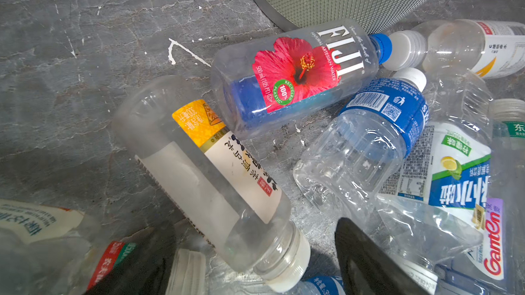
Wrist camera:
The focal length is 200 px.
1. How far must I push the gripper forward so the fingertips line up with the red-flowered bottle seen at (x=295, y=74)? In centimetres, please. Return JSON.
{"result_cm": 7.5}
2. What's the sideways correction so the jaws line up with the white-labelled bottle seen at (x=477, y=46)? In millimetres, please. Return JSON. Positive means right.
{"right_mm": 238}
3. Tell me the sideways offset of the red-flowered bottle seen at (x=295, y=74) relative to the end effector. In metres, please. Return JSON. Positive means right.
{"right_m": 0.027}
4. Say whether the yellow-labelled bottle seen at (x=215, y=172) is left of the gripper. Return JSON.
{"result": true}
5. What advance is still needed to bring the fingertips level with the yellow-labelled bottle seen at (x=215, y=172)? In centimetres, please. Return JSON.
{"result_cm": 3.1}
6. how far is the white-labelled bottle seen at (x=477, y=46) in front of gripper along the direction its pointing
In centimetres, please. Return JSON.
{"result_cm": 16.2}
